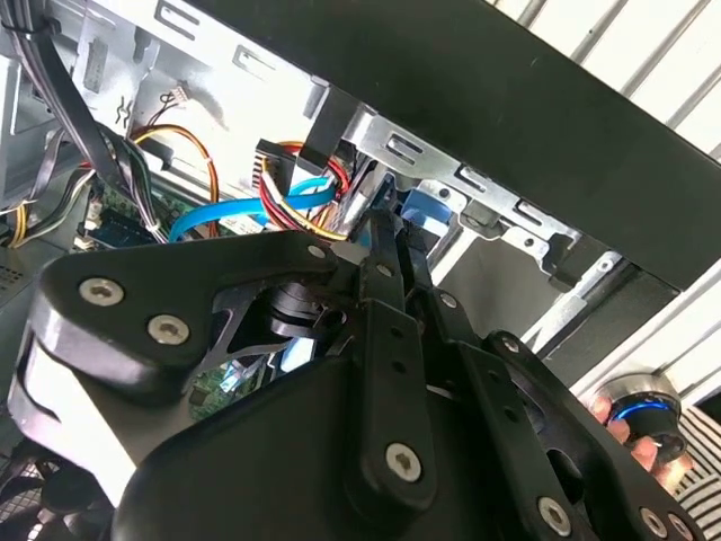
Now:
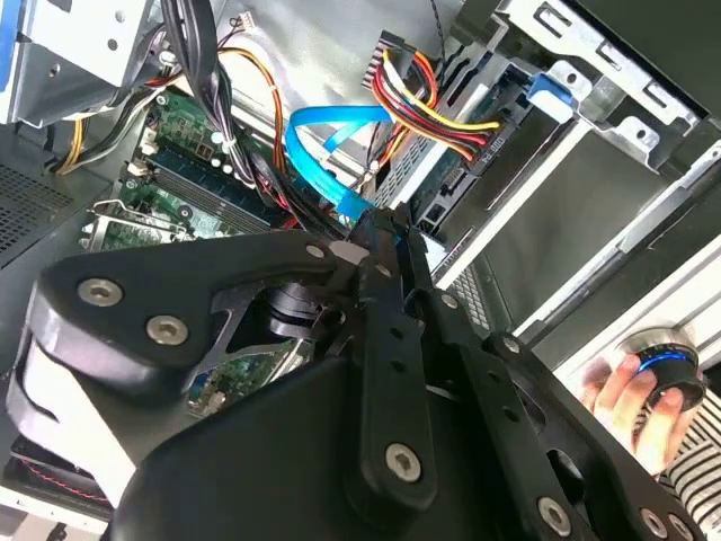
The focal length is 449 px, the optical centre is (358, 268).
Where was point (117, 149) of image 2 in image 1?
[67, 220]
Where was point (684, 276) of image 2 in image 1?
[659, 322]
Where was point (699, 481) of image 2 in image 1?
[708, 517]
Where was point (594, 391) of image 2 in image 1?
hidden
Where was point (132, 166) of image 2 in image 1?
[78, 240]
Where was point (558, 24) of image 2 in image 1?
[408, 151]
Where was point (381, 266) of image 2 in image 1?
on the gripper
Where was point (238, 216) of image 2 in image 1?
hidden
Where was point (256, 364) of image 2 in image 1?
hidden
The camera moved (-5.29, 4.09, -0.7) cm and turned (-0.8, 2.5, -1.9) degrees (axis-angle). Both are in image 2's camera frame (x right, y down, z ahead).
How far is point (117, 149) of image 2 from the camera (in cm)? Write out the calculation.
In image 1: (67, 220)
Lens distortion: small
Corrected for the turn = (67, 220) rotated by (0.8, -2.5, 1.9) degrees = (40, 202)
Disparity in x = 40 - 117 = -77 px
Pixels from centre = 40 - 358 = -318 px
Depth = (focal length * move right - pixels from centre * move ahead) / disparity = (449 * (-5.29) - (-318) * (-0.7)) / (-77) = (-2375.21 - 222.6) / (-77) = -2597.81 / (-77) = 33.7 cm
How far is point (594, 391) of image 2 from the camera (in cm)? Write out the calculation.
In image 1: hidden, so can't triangulate
Depth by eye ≈ 43.1 cm
